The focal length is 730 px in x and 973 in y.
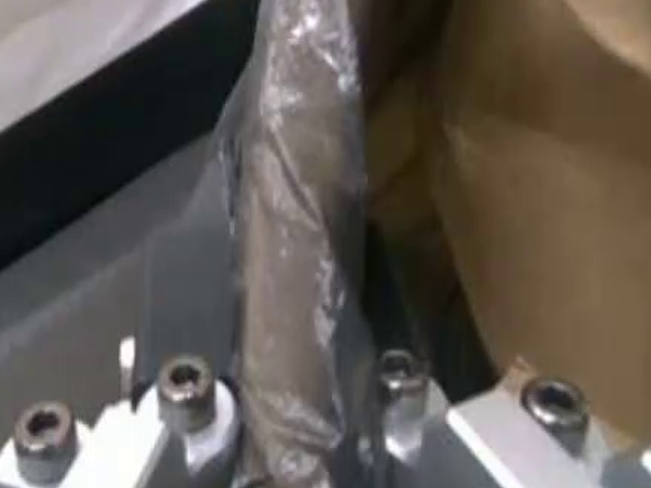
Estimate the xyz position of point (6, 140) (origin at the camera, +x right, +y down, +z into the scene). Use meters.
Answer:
(-0.180, -0.043, 0.386)

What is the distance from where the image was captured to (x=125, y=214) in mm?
528

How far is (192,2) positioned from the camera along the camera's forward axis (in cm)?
42.9

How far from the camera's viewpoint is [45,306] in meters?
0.474

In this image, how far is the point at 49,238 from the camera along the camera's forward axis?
494mm

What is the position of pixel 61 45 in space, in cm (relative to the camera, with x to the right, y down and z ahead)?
(-14.5, -8.2, 37.9)

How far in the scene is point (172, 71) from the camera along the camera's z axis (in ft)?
1.535

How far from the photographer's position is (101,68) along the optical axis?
0.408 m

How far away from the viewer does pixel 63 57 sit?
384mm

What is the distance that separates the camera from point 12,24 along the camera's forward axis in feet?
1.146

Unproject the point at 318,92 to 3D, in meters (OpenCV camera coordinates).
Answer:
(-0.001, -0.017, 0.112)

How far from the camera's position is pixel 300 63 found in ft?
0.363
